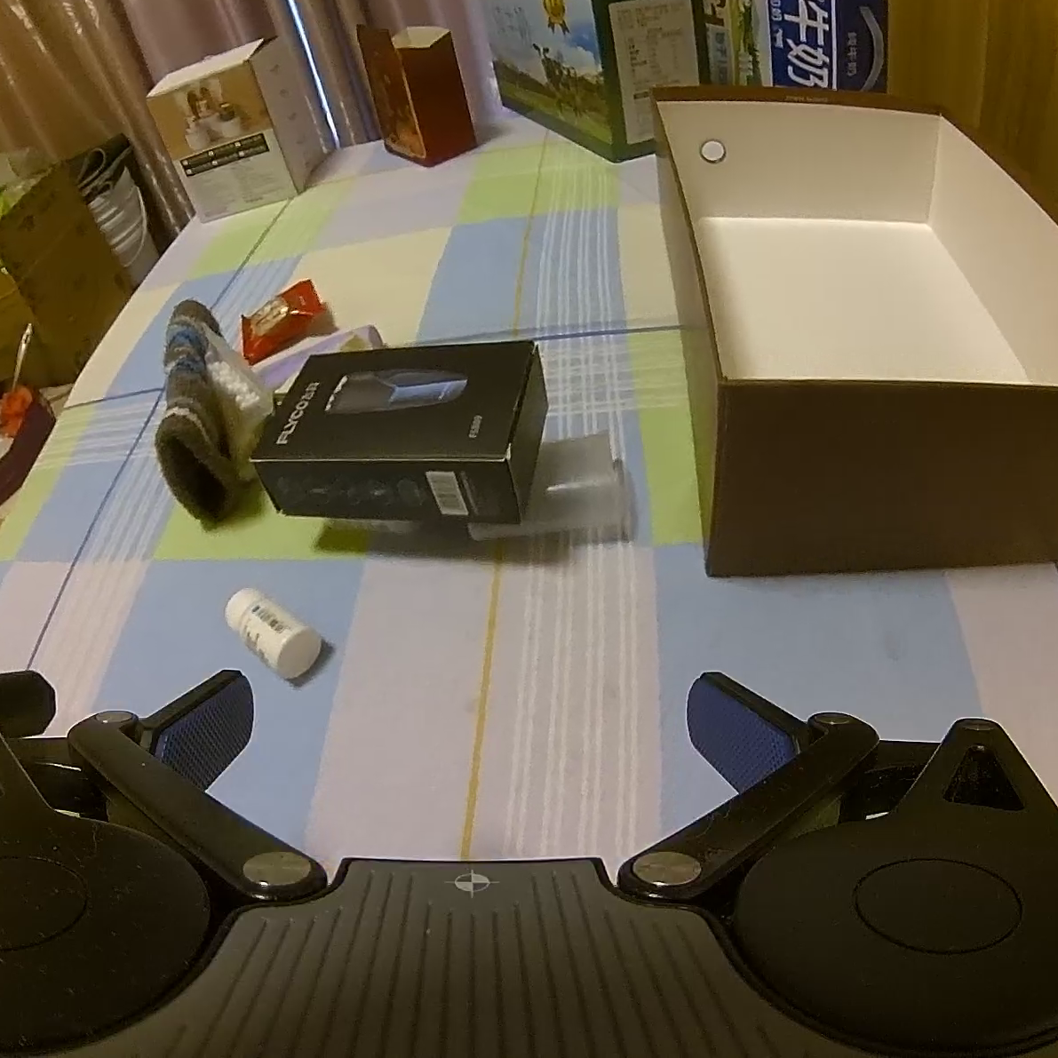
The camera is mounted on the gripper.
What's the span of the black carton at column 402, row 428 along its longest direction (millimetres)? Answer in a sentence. A ruler laid along the black carton at column 402, row 428 would read about 132 mm.
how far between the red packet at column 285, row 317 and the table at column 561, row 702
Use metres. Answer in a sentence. The distance of the red packet at column 285, row 317 from the table at column 561, row 702 is about 0.343 m.
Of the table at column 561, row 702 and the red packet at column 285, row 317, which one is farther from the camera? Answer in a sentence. In terms of distance to the camera, between the red packet at column 285, row 317 and the table at column 561, row 702 the larger belongs to the red packet.
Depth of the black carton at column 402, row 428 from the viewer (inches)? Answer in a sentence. Measured from the camera, the black carton at column 402, row 428 is 11.1 in away.
